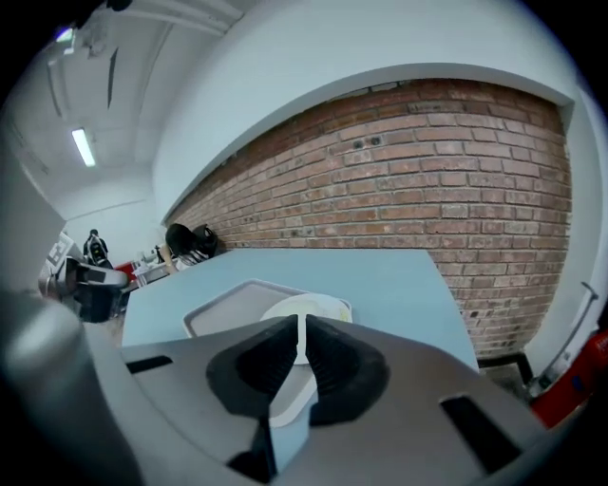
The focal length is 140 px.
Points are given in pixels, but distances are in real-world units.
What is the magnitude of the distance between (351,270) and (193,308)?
0.50m

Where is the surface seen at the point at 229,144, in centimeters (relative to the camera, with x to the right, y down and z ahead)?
(-44.1, -60.0, 69.5)

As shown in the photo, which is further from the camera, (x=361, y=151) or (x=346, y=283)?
(x=361, y=151)

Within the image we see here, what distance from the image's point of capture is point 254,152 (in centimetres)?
77.9

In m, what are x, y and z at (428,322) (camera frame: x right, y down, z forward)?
(0.219, 0.135, 0.185)

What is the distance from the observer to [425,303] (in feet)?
0.75

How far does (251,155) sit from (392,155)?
796 millimetres

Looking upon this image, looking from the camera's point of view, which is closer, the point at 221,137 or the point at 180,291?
the point at 180,291

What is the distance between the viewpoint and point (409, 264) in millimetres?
397

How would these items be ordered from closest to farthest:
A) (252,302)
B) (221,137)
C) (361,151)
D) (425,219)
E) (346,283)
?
(252,302), (346,283), (425,219), (361,151), (221,137)

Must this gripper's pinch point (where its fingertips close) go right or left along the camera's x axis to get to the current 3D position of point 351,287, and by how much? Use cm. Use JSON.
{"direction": "right", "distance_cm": 13.1}

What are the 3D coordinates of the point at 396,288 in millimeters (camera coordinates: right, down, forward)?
(225, 103, 304)

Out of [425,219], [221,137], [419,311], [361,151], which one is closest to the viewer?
[419,311]

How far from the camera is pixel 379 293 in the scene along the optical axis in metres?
0.30

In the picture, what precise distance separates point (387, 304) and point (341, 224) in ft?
1.44

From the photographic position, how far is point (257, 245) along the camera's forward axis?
0.99m

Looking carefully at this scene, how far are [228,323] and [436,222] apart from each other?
733 mm

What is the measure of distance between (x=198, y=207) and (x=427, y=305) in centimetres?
195.2

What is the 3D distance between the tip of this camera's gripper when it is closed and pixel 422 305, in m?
0.28

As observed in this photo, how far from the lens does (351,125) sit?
19.01 inches

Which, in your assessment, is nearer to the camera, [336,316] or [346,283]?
[336,316]

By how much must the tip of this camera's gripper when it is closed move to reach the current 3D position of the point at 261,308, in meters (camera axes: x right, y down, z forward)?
(-0.087, 0.087, 0.193)

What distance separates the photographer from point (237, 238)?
1.11 meters

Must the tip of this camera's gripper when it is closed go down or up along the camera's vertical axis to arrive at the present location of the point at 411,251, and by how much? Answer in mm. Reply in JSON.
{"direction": "up", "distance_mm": 31}

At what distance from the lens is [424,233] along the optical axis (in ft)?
1.53

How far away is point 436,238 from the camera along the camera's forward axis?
1.457 feet

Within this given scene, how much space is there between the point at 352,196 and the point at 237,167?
829 millimetres
